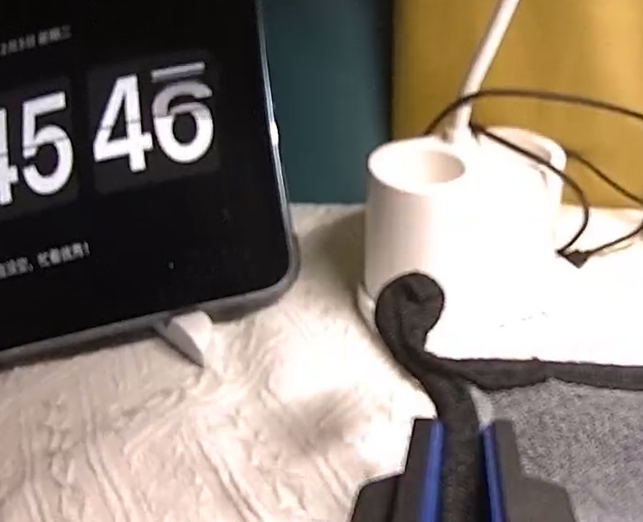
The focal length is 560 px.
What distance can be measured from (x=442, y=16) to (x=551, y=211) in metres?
0.11

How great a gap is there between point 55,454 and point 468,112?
8.89 inches

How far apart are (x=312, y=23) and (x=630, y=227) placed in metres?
0.21

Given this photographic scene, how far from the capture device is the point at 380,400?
209 millimetres

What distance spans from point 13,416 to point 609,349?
0.27 m

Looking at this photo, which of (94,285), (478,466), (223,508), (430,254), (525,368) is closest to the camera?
(478,466)

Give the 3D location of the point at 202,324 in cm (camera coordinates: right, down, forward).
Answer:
(-5.4, 2.7, 24.2)

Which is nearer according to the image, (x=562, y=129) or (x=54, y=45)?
(x=54, y=45)

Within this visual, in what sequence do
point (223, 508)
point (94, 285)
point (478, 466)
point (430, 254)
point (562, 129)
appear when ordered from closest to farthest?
point (478, 466), point (223, 508), point (430, 254), point (94, 285), point (562, 129)

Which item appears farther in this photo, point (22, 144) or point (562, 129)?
point (562, 129)

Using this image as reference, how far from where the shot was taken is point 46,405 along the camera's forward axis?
223 mm

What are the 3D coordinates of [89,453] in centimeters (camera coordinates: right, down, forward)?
(-9.6, 7.2, 19.8)

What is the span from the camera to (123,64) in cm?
24.1

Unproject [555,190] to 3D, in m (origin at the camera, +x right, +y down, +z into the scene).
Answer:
(0.102, -0.033, 0.229)

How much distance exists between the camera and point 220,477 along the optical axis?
18.4 centimetres

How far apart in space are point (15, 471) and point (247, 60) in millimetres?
207

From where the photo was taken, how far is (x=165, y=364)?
0.785ft

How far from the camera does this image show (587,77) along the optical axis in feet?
0.79

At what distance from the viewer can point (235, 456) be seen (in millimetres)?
192

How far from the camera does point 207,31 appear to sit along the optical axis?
9.75 inches

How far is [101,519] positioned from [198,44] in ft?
0.67

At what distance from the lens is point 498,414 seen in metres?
0.13

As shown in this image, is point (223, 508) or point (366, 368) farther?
point (366, 368)
